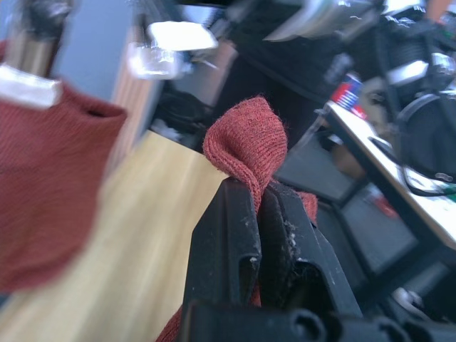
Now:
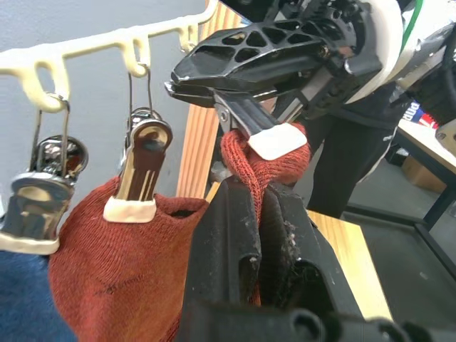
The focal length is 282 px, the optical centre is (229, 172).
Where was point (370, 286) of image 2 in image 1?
hidden
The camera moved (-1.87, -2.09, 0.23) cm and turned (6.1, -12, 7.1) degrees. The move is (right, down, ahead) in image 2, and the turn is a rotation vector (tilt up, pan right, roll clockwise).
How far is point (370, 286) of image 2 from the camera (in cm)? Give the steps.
Same point in image 1: hidden, so can't triangulate
Estimated depth ≈ 53.9 cm
